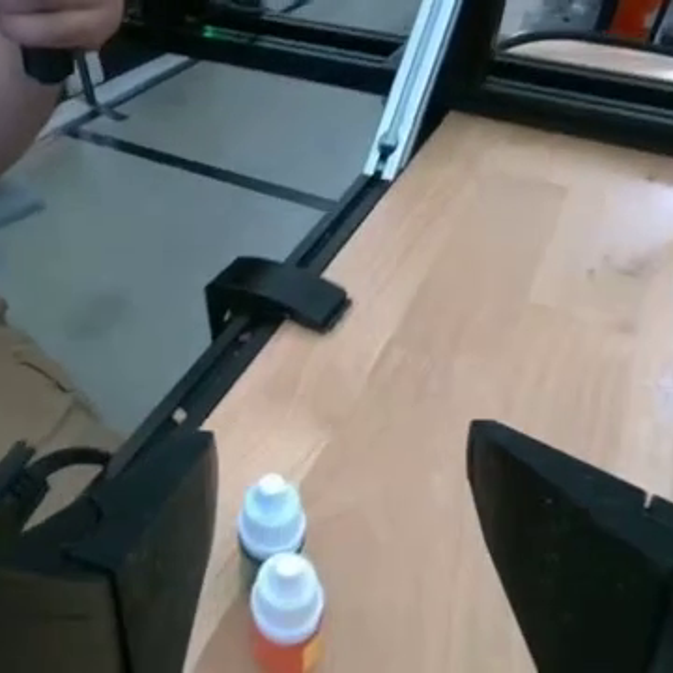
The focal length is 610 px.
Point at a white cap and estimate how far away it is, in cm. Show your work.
Position in the image: (286, 591)
Edge pixels: (251, 600), (322, 600)
Span in the image = 322 - 251 = 71 px
Physical span: about 1.7 cm
Depth = focal length * physical span / span in the image = 610 * 1.7 / 71 = 14.6 cm
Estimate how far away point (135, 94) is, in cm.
246.8
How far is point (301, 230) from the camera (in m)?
1.73
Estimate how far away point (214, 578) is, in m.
0.18
